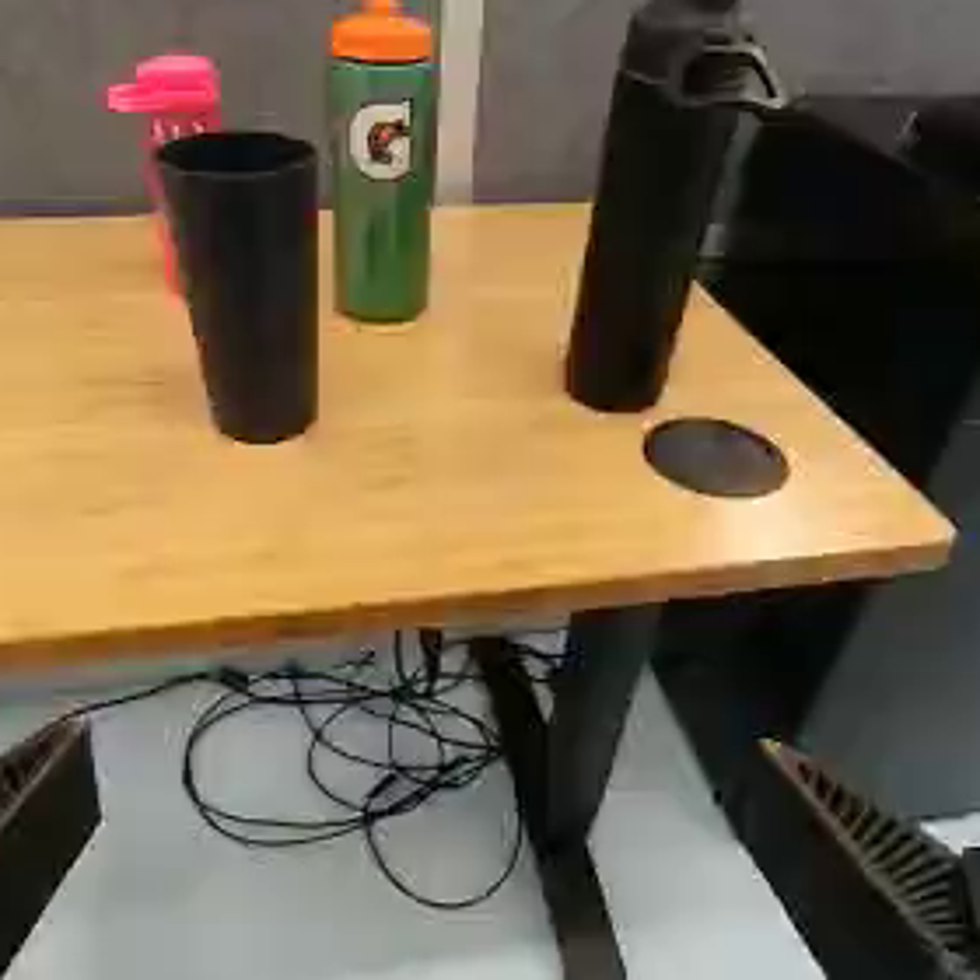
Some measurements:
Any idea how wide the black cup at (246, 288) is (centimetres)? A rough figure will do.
8 cm.
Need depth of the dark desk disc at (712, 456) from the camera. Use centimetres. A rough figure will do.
55 cm.
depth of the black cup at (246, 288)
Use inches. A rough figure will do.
18 in.
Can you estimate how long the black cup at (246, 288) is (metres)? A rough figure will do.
0.18 m.
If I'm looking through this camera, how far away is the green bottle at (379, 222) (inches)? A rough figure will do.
25 in.
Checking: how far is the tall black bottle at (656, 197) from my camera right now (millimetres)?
490 mm.
